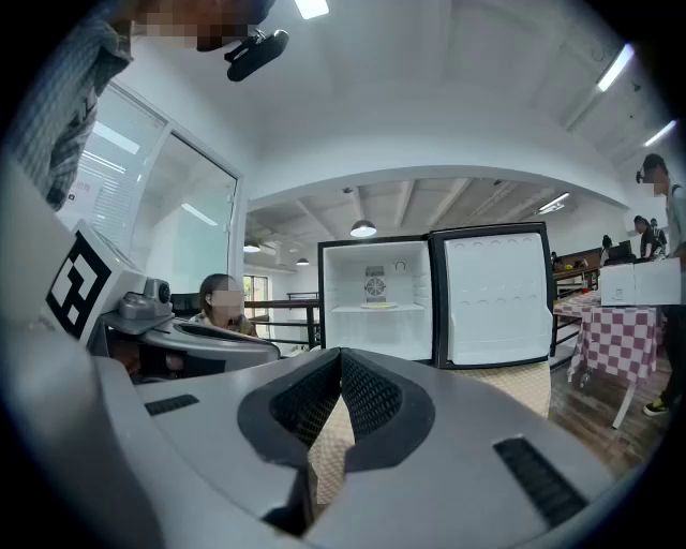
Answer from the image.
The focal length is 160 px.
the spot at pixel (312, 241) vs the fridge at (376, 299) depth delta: 374 cm
